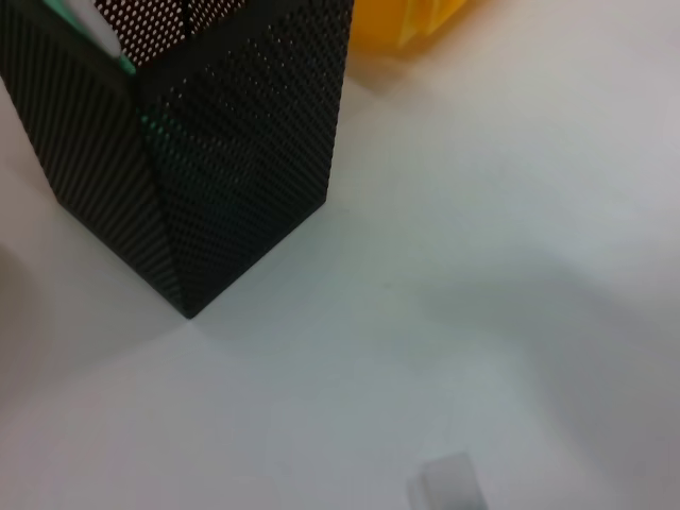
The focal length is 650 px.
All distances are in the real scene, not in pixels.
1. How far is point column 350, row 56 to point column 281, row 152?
Looks like 4.6 inches.
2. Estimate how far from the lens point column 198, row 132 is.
Its depth is about 6.0 inches.
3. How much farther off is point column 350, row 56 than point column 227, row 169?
Around 4.6 inches deeper.
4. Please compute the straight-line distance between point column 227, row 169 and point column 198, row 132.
About 0.9 inches, straight-line.
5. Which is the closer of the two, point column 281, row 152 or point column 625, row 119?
It's point column 281, row 152.
